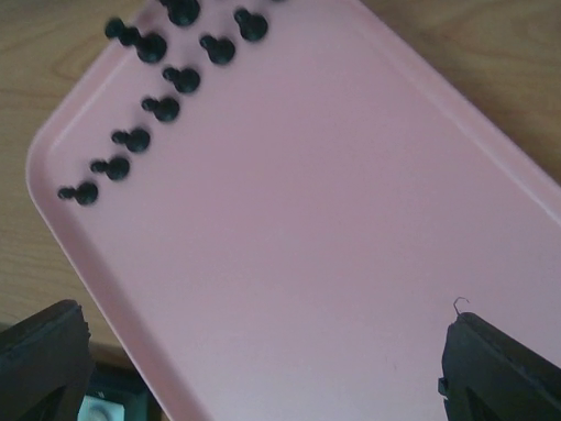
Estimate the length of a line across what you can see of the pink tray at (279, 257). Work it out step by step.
True size ≈ 22.1 cm
Edge pixels: (172, 419), (467, 102)
Apparent size = sqrt((467 - 172)^2 + (419 - 102)^2) = 433 px
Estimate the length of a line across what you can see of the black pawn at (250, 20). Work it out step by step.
True size ≈ 1.6 cm
Edge pixels: (246, 10), (258, 39)
Apparent size = sqrt((258 - 246)^2 + (39 - 10)^2) = 31 px
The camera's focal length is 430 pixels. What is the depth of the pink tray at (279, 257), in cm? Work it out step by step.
Distance = focal length * true size / apparent size = 430 * 22.1 / 433 = 21.9 cm
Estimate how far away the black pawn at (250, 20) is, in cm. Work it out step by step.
Distance = focal length * true size / apparent size = 430 * 1.6 / 31 = 22.2 cm
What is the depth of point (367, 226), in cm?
21.2
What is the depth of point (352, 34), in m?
0.218
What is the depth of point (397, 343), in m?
0.205
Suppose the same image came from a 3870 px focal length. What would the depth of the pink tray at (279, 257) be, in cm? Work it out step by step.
Distance = focal length * true size / apparent size = 3870 * 22.1 / 433 = 197.5 cm
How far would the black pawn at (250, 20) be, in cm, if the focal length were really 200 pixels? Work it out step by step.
Distance = focal length * true size / apparent size = 200 * 1.6 / 31 = 10.3 cm
